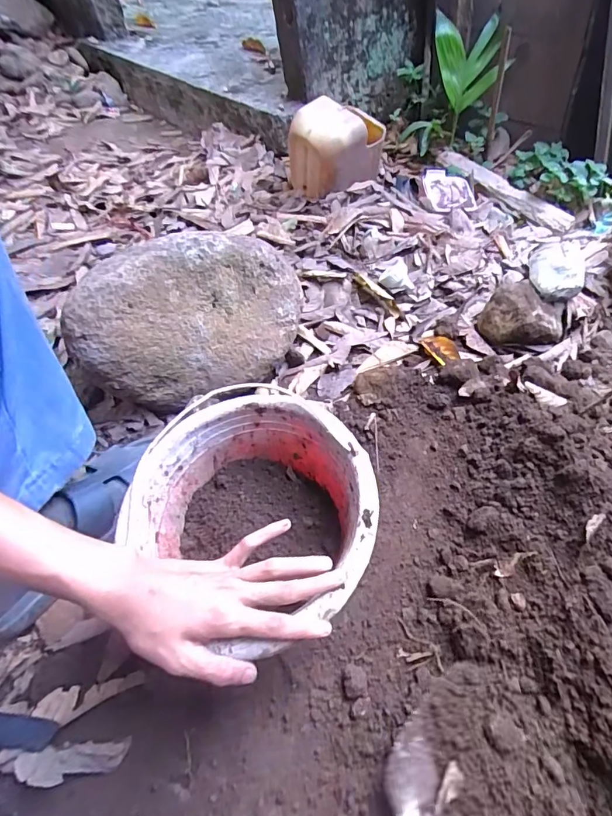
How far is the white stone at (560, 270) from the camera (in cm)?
87.1
